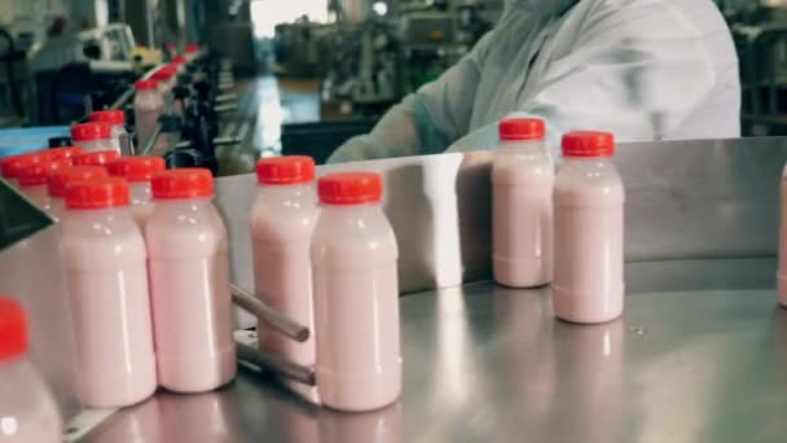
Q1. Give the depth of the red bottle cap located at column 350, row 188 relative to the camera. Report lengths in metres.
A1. 0.839 m

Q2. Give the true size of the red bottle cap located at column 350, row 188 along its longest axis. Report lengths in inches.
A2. 1.6 in

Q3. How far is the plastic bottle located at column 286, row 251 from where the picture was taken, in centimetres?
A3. 91.9 cm

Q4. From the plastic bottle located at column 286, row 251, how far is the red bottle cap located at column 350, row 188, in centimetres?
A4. 10.1 cm

